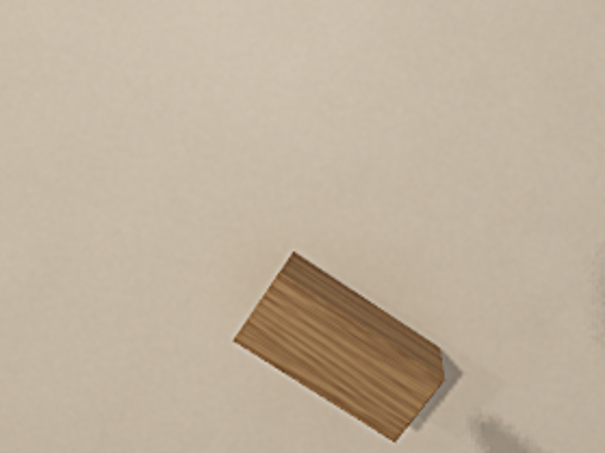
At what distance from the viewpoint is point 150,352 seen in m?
0.32

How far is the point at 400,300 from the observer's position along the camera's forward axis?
0.29m

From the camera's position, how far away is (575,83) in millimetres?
252

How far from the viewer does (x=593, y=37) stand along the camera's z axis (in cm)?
24.6

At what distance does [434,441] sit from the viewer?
0.30m

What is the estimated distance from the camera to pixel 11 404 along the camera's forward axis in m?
0.34

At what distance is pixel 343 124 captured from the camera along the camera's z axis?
27.3cm
